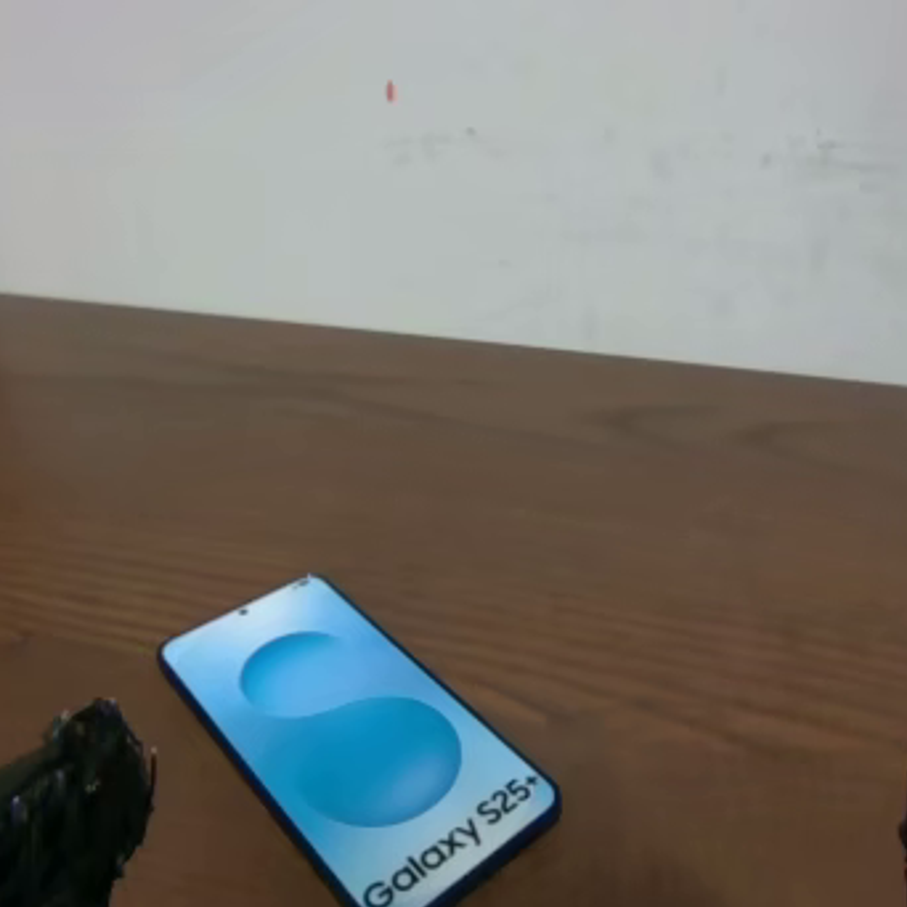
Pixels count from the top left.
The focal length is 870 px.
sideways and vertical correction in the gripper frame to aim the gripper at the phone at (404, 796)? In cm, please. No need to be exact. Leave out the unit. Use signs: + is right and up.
[-4, -14]
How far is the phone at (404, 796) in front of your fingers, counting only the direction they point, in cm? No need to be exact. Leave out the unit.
13
